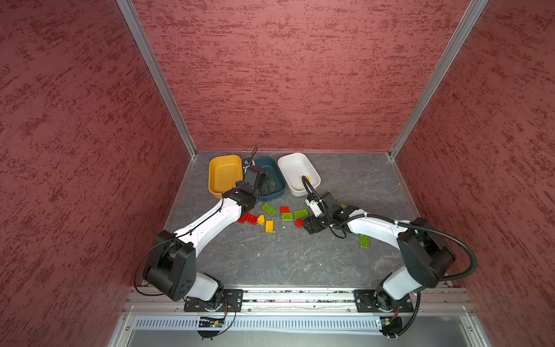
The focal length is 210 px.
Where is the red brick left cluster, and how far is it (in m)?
(252, 220), 0.946 m
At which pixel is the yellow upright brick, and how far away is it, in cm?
(269, 224), 94.2 cm
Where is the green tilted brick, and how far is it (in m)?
(266, 207), 0.985 m
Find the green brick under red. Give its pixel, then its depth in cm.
(285, 216), 95.9 cm
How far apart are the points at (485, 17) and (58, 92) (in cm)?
129.8
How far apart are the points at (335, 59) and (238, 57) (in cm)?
39.9
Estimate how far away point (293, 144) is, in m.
1.237
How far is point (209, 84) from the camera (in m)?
0.949
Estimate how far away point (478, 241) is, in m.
0.729
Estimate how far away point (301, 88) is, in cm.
95.9
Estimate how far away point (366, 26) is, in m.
0.771
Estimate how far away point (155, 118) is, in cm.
91.0
